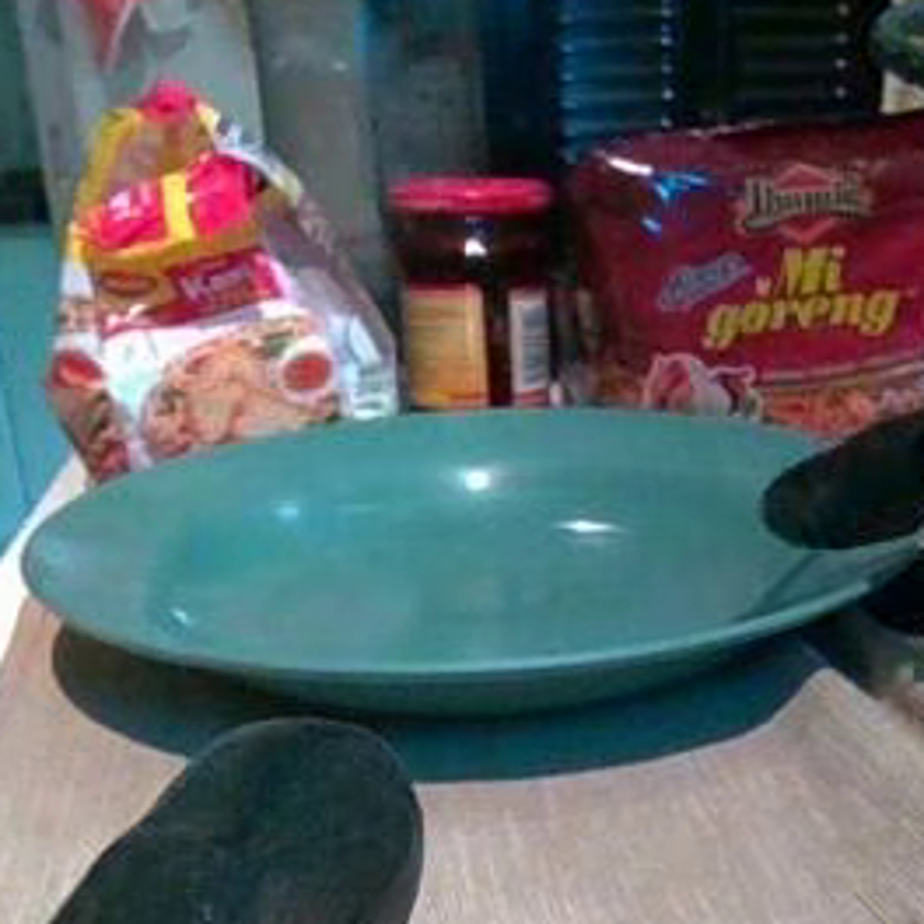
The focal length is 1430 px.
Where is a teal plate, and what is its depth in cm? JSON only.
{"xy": [481, 561], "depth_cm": 42.0}
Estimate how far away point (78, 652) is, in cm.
35.7
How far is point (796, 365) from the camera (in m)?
0.485
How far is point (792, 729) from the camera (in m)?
0.291
